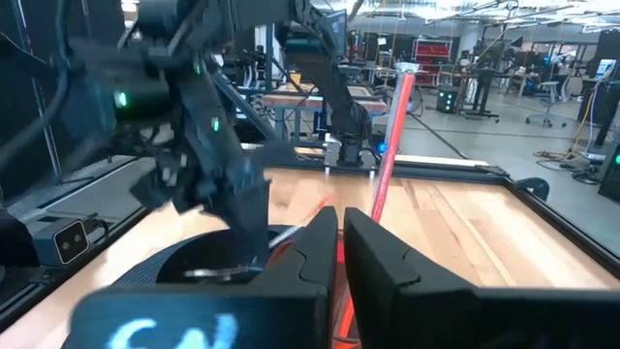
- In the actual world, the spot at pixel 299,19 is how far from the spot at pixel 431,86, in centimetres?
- 422.4 centimetres
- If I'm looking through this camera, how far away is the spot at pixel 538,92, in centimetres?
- 412.4 centimetres
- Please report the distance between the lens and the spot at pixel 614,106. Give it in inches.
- 126.6 inches
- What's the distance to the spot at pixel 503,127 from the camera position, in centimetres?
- 412.2 centimetres
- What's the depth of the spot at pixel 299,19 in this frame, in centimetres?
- 42.6 centimetres
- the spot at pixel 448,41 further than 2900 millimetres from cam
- yes
